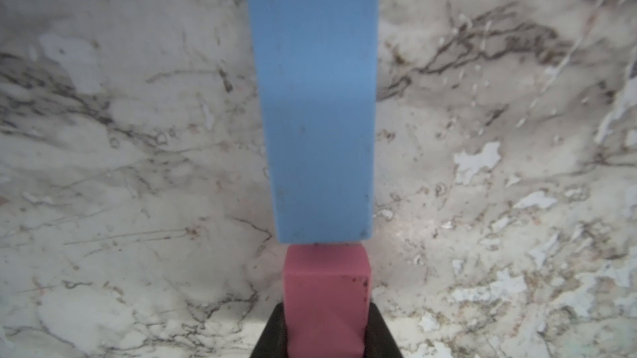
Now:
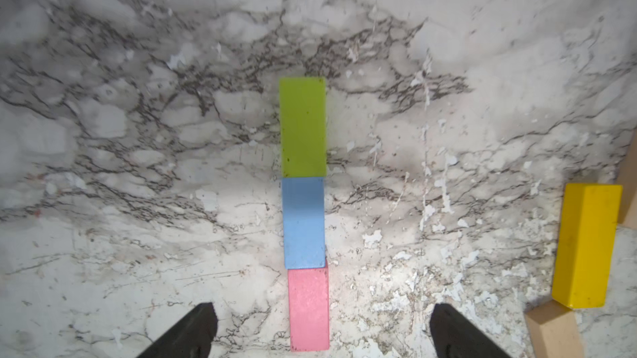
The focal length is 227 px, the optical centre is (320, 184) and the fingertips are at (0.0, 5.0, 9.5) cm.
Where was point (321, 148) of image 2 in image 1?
out of view
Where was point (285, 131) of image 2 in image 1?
out of view
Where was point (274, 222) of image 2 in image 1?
[247, 122]
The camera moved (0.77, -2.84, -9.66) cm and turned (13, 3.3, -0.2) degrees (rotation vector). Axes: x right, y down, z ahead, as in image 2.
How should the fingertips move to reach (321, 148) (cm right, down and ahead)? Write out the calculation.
Match in image 1: out of view, so can't triangulate
Depth: about 14.8 cm
Right of the camera: about 0.1 cm
Down from the camera: about -2.2 cm
From the fingertips = (right, down, depth) - fingertips = (0.1, -2.2, 14.8) - (0.0, 5.0, 9.5) = (0.1, -7.2, 5.3) cm
Would the fingertips close on that exact spot? no
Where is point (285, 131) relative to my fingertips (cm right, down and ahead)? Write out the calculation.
Match in image 1: out of view, so can't triangulate
Depth: about 14.6 cm
Right of the camera: about -2.3 cm
Down from the camera: about -3.2 cm
From the fingertips = (right, down, depth) - fingertips = (-2.3, -3.2, 14.6) - (0.0, 5.0, 9.5) = (-2.3, -8.2, 5.1) cm
Would the fingertips close on that exact spot? no
